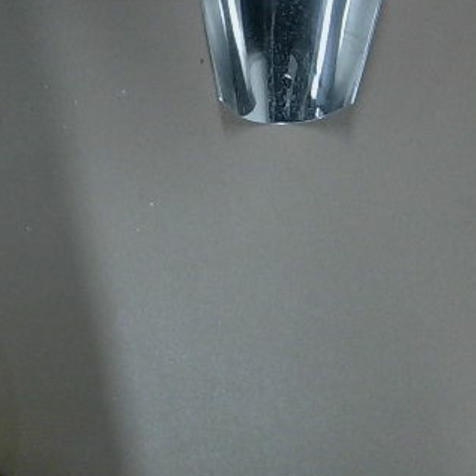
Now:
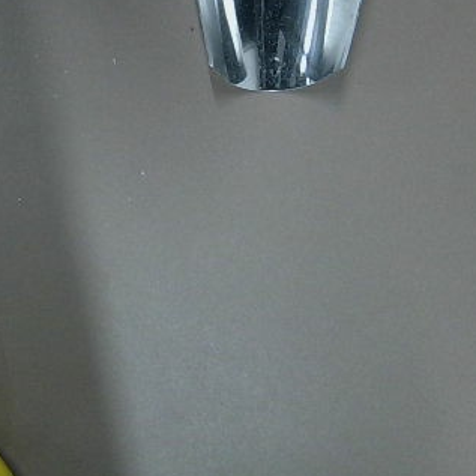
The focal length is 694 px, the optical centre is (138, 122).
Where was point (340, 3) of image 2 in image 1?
[350, 39]
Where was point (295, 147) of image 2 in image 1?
[303, 179]
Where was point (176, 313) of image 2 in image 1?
[184, 343]
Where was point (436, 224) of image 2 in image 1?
[444, 256]
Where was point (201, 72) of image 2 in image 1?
[211, 105]
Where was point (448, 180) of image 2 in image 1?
[456, 213]
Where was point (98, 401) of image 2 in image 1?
[106, 430]
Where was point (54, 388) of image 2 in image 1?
[62, 416]
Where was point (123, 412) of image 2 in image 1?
[131, 441]
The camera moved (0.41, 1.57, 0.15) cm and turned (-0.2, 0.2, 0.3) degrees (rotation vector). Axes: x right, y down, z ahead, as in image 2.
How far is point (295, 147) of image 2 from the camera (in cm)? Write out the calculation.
In image 1: (303, 179)
Lens distortion: small
Without the rotation = (303, 179) rotated by (0.2, -0.2, -0.3) degrees = (301, 176)
Shift in y = 176 - 147 = 29 px
Pixels from centre = 176 - 122 = 54 px
Depth = (focal length * move down - pixels from centre * move ahead) / shift = (694 * 1.57 - 54 * 0.15) / 29 = (1089.58 - 8.1) / 29 = 1081.48 / 29 = 37.3 cm
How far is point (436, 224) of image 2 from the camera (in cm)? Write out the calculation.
In image 1: (444, 256)
Lens distortion: small
Without the rotation = (444, 256) rotated by (0.2, -0.2, -0.3) degrees = (442, 252)
Shift in y = 252 - 224 = 28 px
Pixels from centre = 252 - 122 = 130 px
Depth = (focal length * move down - pixels from centre * move ahead) / shift = (694 * 1.57 - 130 * 0.15) / 28 = (1089.58 - 19.5) / 28 = 1070.08 / 28 = 38.2 cm
